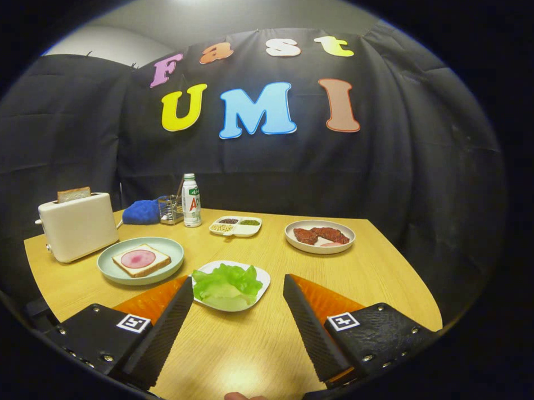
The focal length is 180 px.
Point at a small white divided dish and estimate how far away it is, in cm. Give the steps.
Position in the image: (236, 226)
Edges: (210, 225), (261, 227)
Span in pixels = √((261 − 210)² + (227 − 225)²) = 51 px
True span ≈ 16.5 cm
Depth = focal length × true span ÷ span in pixels = 180 × 16.5 ÷ 51 = 58.2 cm
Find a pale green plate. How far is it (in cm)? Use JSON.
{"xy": [115, 267], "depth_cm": 31.2}
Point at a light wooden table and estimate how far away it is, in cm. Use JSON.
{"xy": [353, 267], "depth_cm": 32.4}
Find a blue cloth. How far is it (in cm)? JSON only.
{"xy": [141, 212], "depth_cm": 62.8}
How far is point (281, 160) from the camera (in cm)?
72.8
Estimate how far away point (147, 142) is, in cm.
94.8
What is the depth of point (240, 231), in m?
0.560
